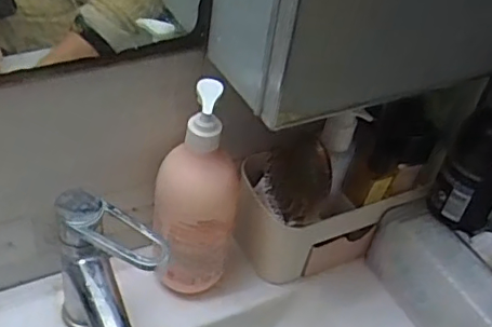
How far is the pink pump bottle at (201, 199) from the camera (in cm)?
58.5
